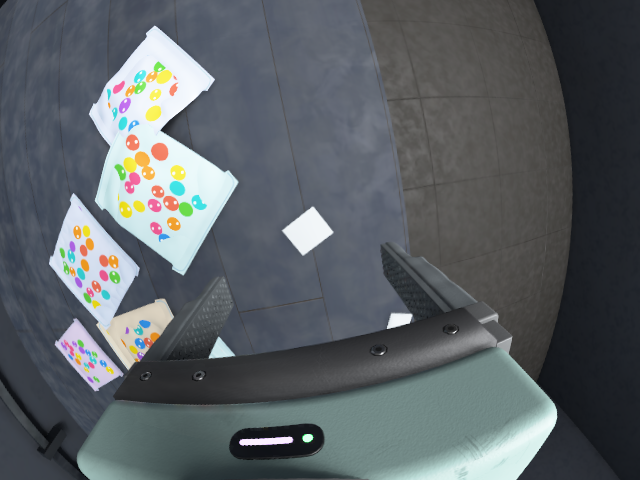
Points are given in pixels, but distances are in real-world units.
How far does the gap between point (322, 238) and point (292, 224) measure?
0.133 ft

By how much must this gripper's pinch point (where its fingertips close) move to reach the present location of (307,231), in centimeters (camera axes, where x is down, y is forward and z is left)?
(-3.6, 14.2, 0.4)

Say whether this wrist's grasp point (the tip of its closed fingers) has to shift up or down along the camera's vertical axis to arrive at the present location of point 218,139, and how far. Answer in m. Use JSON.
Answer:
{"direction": "up", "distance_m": 0.146}

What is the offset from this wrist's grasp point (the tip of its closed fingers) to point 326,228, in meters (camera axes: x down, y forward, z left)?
(-0.039, 0.142, -0.019)

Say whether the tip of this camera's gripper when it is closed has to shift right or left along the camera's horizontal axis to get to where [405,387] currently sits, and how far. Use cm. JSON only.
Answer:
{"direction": "right", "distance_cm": 2.9}

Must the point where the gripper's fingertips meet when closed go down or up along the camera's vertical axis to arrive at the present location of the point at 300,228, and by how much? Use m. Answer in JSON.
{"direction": "up", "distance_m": 0.039}

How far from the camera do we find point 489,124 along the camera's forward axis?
1055mm

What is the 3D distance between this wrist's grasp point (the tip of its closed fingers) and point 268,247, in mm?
158

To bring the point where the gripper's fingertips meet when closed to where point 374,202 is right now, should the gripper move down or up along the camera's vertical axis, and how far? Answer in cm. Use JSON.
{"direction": "up", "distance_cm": 7.1}

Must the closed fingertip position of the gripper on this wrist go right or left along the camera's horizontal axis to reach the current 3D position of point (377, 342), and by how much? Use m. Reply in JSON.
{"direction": "right", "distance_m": 0.026}

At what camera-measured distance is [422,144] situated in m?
1.07

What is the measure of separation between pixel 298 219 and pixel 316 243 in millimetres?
37

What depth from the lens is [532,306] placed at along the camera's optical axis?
136.6 cm

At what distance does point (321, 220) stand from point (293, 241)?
0.04 metres

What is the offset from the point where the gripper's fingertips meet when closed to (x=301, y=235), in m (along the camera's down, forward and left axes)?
(-0.031, 0.143, 0.011)

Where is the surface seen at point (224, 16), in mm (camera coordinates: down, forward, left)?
(-288, 247, 123)

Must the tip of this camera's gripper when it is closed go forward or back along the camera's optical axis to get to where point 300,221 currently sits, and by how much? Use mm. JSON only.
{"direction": "forward", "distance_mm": 138}

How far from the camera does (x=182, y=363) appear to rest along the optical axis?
0.231 ft

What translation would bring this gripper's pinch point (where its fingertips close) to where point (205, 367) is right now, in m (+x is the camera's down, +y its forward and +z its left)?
(0.012, -0.116, 0.023)

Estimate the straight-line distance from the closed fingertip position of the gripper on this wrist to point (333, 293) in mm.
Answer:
178
